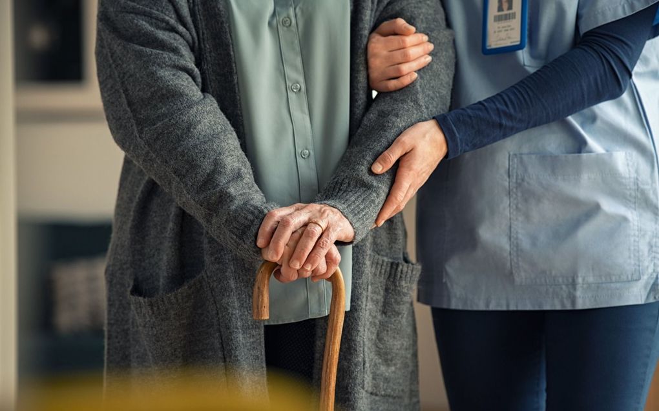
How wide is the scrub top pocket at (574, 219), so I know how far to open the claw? 0.18 m
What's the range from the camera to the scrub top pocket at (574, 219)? 1.61 m
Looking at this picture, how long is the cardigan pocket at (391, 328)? 0.19 m
